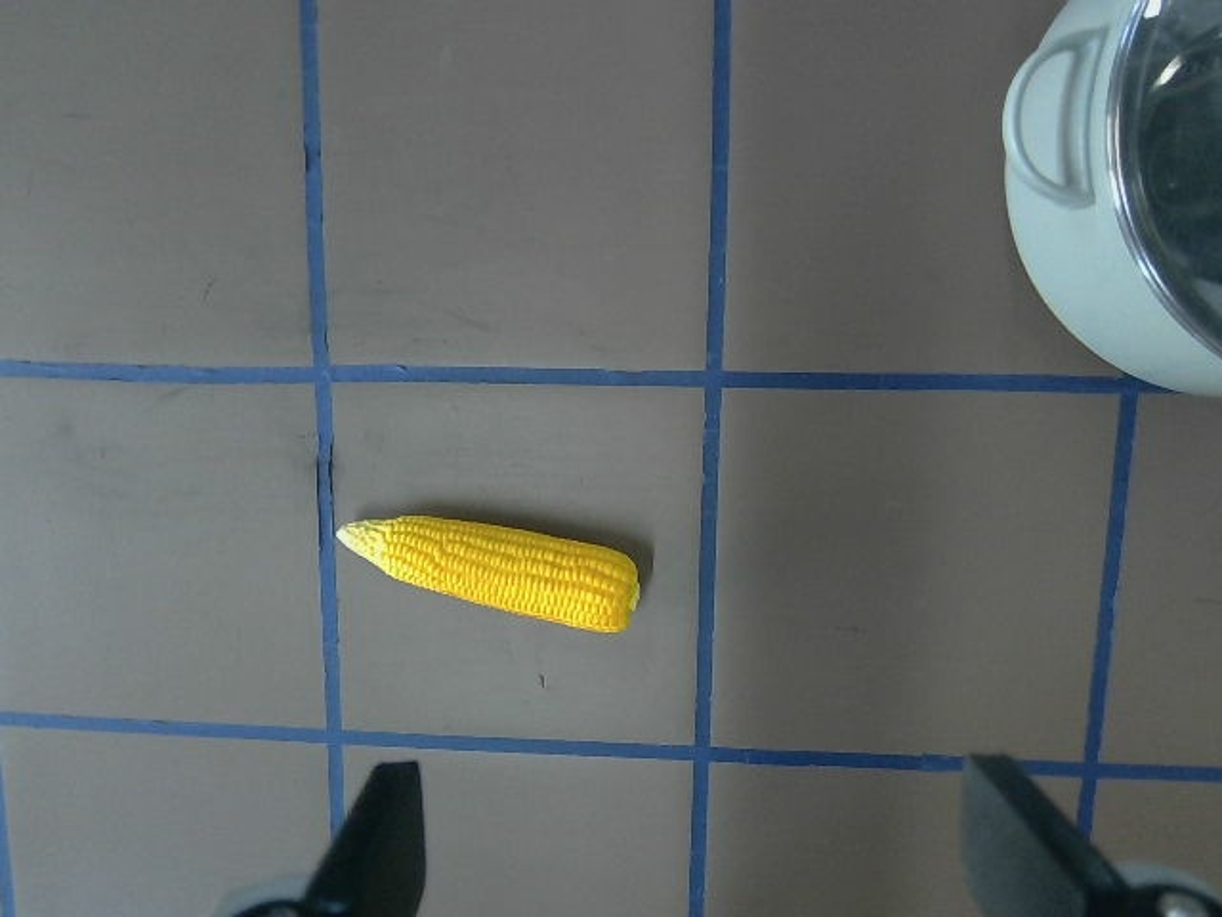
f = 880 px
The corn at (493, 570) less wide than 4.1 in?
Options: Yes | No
Yes
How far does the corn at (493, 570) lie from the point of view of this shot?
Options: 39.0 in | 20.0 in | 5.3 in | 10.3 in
20.0 in
